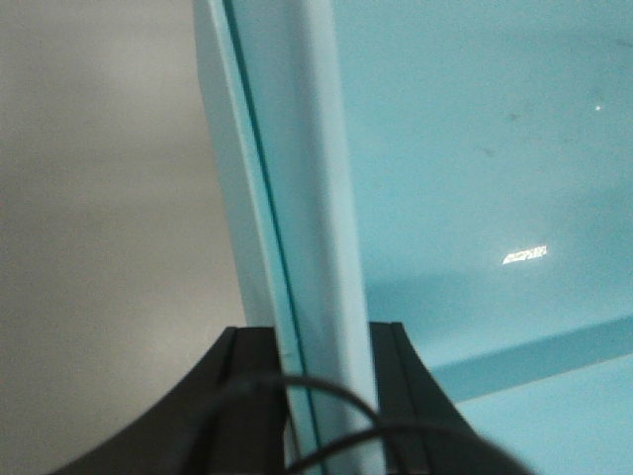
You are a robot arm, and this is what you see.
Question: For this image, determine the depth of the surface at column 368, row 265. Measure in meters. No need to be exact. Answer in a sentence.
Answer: The surface at column 368, row 265 lies at roughly 0.18m from the camera.

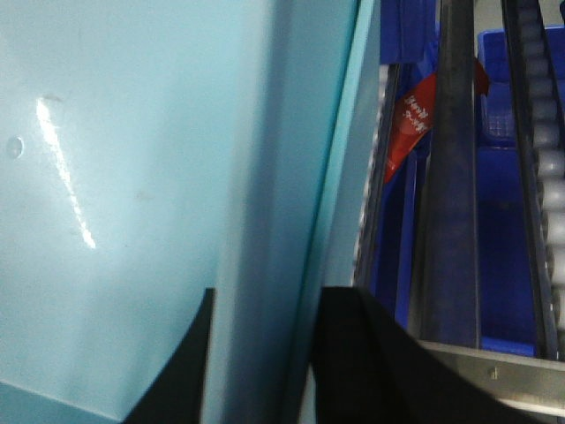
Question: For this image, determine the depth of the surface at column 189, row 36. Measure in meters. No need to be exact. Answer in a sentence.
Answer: The surface at column 189, row 36 lies at roughly 0.17m from the camera.

